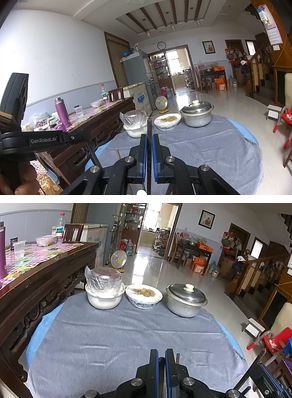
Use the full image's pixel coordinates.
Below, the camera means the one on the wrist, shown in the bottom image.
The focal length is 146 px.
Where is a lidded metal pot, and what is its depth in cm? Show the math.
Pixel: (185, 300)
Endpoints: (166, 300), (207, 300)
Size in pixels = 207 - 166 = 41 px
Physical size ≈ 20.2 cm
Depth = focal length · physical size / size in pixels = 146 · 20.2 / 41 = 71.9 cm
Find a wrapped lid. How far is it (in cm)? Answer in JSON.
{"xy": [103, 295], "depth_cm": 54.9}
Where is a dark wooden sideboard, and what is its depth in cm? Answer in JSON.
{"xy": [40, 285], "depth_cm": 39.0}
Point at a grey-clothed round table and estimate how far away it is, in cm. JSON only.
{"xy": [116, 338], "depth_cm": 49.4}
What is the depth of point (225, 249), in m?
4.410
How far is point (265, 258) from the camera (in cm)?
257.2
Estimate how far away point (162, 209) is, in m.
3.845
